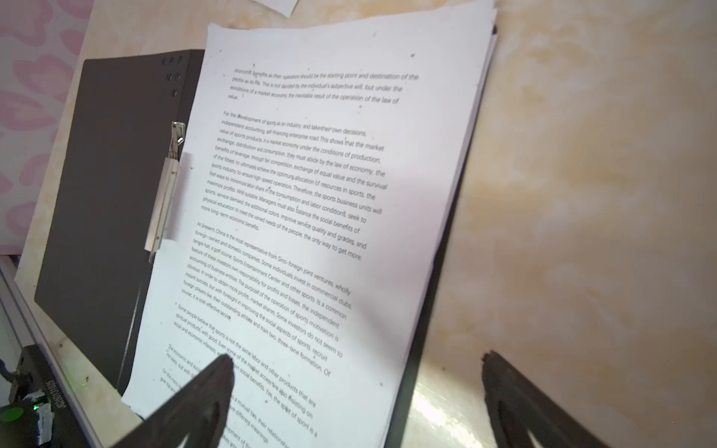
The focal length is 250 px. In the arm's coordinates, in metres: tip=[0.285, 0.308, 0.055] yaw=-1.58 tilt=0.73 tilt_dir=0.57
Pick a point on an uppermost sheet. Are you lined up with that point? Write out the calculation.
Uppermost sheet: pixel (332, 125)
Going straight down, the gripper lands at: (388, 337)
Gap right in the picture ≈ -0.033 m
Gap up in the picture ≈ 0.117 m
Picture right, in the arm's axes = (cos(yaw), sin(yaw)) = (cos(-1.58), sin(-1.58)) = (-0.009, -1.000)
Picture up, in the arm's axes = (-sin(yaw), cos(yaw)) = (1.000, -0.009)
Move = gap right × picture right + gap up × picture up = -0.033 × (-0.009, -1.000) + 0.117 × (1.000, -0.009) = (0.117, 0.032) m
Target = tip + move = (0.285, 0.308) + (0.117, 0.032) = (0.402, 0.340) m
Distance to move = √(0.117² + 0.032²) = 0.121 m
Lined up (within 0.02 m)? 0.121 ≥ 0.02, so no
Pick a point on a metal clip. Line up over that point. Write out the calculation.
Metal clip: pixel (168, 179)
Going straight down, the gripper lands at: (388, 337)
Gap right in the picture ≈ -0.164 m
Gap up in the picture ≈ 0.094 m
Picture right, in the arm's axes = (cos(yaw), sin(yaw)) = (cos(-1.58), sin(-1.58)) = (-0.009, -1.000)
Picture up, in the arm's axes = (-sin(yaw), cos(yaw)) = (1.000, -0.009)
Move = gap right × picture right + gap up × picture up = -0.164 × (-0.009, -1.000) + 0.094 × (1.000, -0.009) = (0.095, 0.163) m
Target = tip + move = (0.285, 0.308) + (0.095, 0.163) = (0.380, 0.471) m
Distance to move = √(0.095² + 0.163²) = 0.189 m
Already lined up (within 0.02 m)? 0.189 ≥ 0.02, so no
